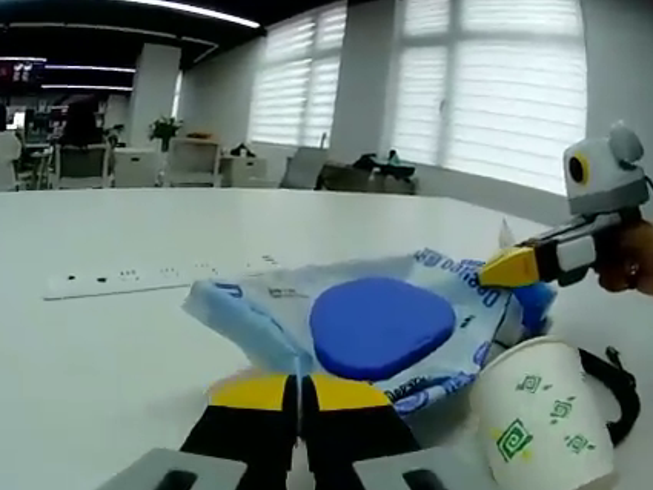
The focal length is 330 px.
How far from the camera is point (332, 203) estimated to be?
0.885m

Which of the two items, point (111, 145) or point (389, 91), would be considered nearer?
point (111, 145)

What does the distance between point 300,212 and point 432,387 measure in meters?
0.593

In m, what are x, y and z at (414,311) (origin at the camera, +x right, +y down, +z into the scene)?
(0.058, 0.044, 0.206)

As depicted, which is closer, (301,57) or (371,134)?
(371,134)

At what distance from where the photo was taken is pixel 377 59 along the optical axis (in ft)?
8.455

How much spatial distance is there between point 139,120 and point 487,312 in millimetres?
5279

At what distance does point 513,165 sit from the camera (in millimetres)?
1907

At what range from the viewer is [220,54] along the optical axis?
4.453 metres

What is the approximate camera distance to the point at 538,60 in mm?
1626

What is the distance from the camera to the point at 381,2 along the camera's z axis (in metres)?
2.430

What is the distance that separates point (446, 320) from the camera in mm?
205

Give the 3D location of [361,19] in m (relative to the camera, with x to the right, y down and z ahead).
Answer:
(0.381, -2.199, 2.624)

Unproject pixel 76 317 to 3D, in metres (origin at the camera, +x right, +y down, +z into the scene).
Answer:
(-0.193, 0.061, 0.194)

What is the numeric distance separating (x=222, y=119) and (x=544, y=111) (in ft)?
14.248

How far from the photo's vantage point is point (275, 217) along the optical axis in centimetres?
62.5

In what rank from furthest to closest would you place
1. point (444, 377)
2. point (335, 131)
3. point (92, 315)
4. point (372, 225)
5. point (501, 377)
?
point (335, 131), point (372, 225), point (92, 315), point (444, 377), point (501, 377)

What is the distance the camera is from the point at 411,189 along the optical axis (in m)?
2.370

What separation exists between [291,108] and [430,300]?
3.645 meters

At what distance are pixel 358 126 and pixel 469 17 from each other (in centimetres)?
142.2

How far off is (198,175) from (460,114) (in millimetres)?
2199

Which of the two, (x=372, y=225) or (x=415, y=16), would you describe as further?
(x=415, y=16)

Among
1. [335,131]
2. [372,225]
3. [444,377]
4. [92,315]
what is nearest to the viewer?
[444,377]
